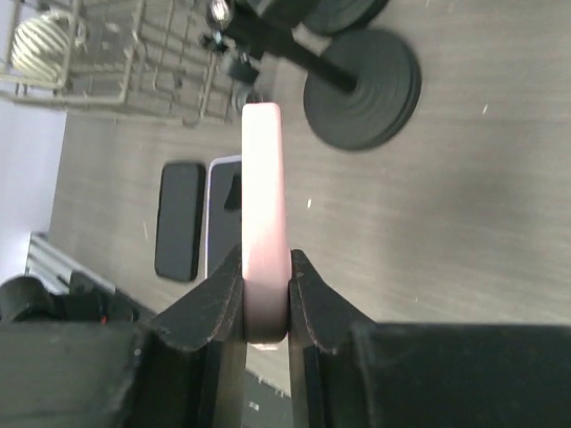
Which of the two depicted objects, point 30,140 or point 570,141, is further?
point 30,140

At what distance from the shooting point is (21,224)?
2.617 ft

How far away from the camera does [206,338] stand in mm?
65

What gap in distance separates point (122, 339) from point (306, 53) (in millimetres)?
291

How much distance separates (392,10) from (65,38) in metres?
0.469

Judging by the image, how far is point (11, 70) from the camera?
0.626 meters

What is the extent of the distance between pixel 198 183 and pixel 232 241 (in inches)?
3.56

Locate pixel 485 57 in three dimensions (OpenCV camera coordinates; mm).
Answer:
(152, -119, 309)

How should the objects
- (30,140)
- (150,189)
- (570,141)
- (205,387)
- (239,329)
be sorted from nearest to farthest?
(205,387) < (239,329) < (570,141) < (150,189) < (30,140)

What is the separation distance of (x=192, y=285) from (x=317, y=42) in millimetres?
312

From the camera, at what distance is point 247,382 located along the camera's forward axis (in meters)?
0.438

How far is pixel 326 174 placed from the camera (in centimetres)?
39.1

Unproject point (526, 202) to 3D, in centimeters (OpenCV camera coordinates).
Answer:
(16.9, -0.8, 28.9)

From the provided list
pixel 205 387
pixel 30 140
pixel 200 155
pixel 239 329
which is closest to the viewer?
pixel 205 387

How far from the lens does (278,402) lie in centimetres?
41.3

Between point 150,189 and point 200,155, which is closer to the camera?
point 200,155

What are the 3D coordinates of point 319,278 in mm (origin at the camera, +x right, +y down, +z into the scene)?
(8, 16, 105)

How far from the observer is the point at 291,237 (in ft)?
1.356

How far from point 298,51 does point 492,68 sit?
0.148 m

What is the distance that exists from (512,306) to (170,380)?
0.302 metres

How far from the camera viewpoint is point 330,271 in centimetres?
38.4

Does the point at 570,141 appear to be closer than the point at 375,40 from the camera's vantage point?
Yes

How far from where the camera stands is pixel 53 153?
80.6cm
